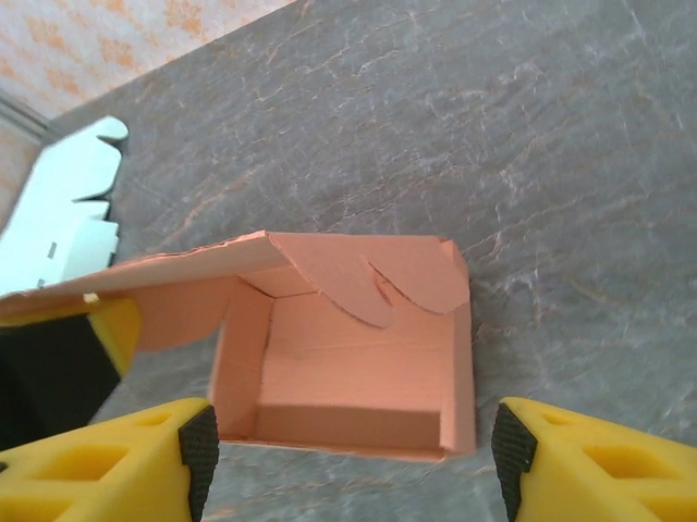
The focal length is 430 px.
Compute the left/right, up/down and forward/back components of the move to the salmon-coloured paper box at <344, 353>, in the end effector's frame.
Left: 0.6 cm, then down: 10.0 cm, then forward: 14.7 cm.
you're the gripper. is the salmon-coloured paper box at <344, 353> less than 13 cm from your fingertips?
No.
